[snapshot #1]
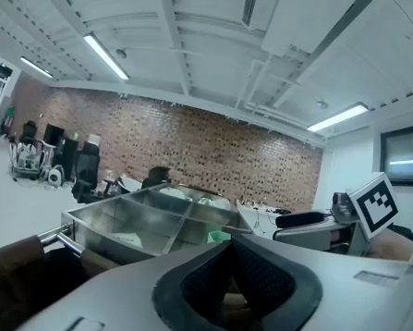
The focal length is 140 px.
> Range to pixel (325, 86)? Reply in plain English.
Approximately 1.44 meters.
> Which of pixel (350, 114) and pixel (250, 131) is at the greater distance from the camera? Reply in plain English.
Probably pixel (250, 131).
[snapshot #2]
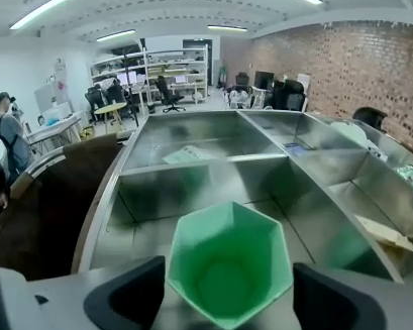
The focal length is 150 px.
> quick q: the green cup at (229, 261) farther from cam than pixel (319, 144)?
Nope
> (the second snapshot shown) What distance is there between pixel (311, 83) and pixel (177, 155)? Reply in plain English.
About 3.45 meters.
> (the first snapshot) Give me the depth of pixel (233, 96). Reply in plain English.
Pixel (233, 96) sits about 2.67 meters away.
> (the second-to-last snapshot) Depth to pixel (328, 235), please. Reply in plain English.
Maybe 0.12 meters.
